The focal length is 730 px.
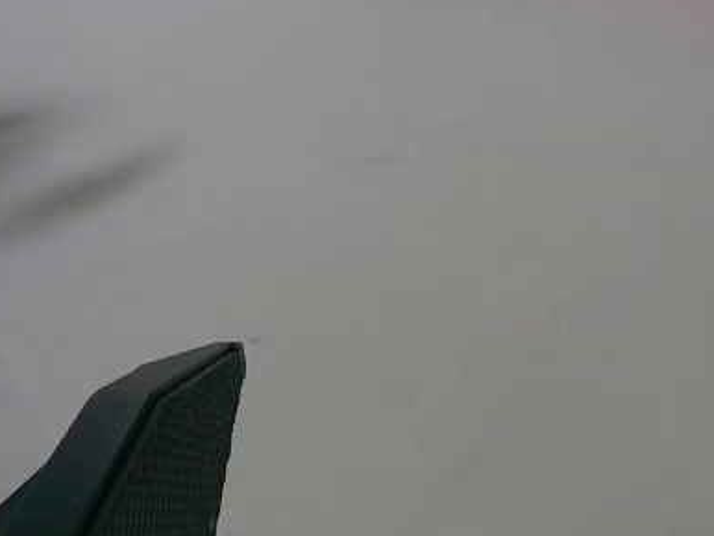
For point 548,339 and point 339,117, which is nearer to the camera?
point 548,339

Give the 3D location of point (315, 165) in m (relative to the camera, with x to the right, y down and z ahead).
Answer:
(-0.016, -0.040, 0.291)

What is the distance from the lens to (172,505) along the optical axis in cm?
7.6

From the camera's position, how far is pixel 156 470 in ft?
0.239

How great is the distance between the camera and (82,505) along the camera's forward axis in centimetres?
6.3

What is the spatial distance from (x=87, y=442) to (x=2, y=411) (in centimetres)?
15.8

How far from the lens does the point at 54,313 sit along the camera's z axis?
0.238m

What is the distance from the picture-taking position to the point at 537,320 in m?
0.222

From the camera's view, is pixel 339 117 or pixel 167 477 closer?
pixel 167 477

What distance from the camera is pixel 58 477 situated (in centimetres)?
6.7

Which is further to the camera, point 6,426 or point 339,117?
point 339,117

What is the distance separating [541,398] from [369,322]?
5.7 centimetres

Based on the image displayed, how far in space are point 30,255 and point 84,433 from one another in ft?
0.684

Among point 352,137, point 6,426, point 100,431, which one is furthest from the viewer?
point 352,137

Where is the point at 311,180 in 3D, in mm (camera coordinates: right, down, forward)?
(-17, -34, 283)

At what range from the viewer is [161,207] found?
0.277 m

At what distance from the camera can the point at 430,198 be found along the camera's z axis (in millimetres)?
272

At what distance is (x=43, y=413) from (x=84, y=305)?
0.042 meters

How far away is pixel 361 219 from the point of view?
0.263 meters

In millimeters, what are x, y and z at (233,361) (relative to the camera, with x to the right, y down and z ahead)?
(-16, 13, 99)

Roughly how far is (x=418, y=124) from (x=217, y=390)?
0.236m

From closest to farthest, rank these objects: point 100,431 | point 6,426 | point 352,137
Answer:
point 100,431, point 6,426, point 352,137
